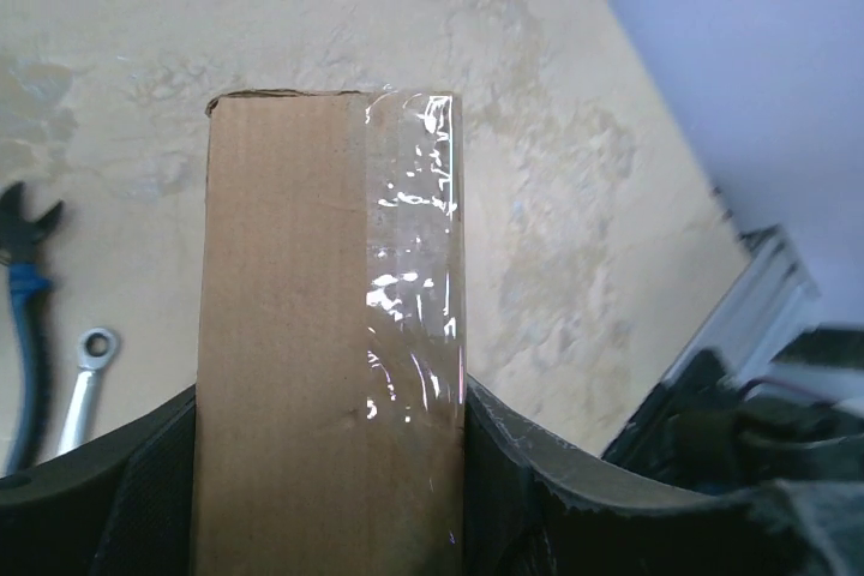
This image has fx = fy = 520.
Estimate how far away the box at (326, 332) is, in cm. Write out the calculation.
Real size ~ 5.8 cm
Opposite edges: (201, 332), (463, 334)
Size in the image = sqrt((463 - 201)**2 + (334 - 332)**2) = 262 px
Depth = focal length * real size / size in the image = 520 * 5.8 / 262 = 11.5 cm
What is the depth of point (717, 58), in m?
0.516
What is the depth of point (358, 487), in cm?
10.9
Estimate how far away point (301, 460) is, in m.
0.110
